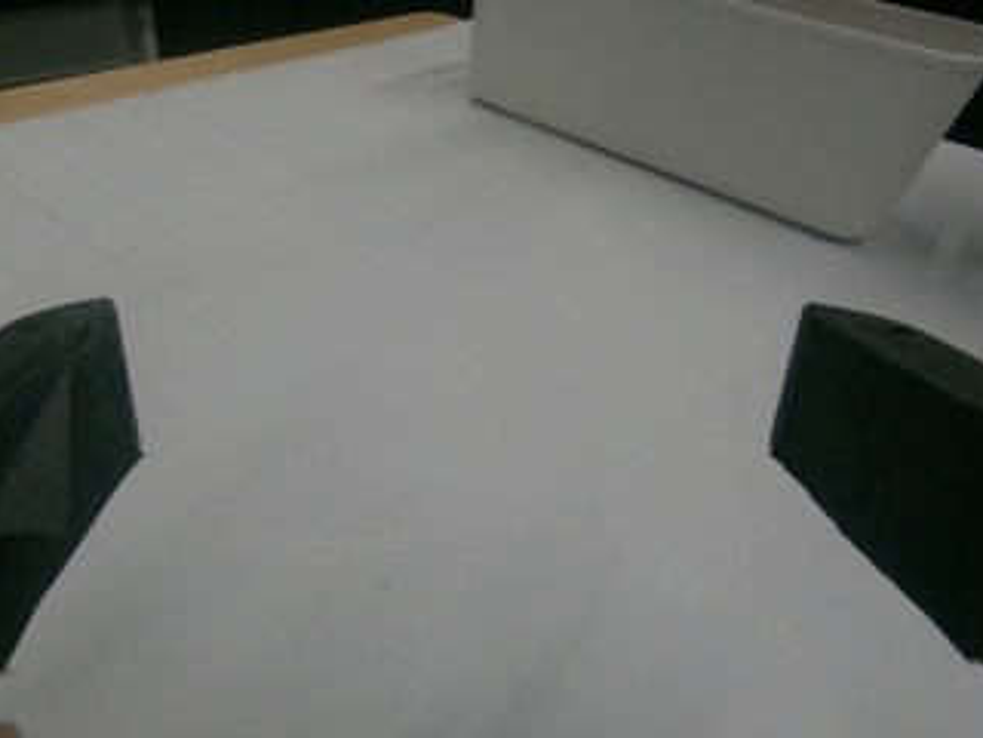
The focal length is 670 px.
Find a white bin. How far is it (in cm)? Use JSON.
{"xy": [757, 106], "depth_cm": 41.6}
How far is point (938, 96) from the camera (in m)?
0.372
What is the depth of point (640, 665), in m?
0.212
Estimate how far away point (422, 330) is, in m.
0.333
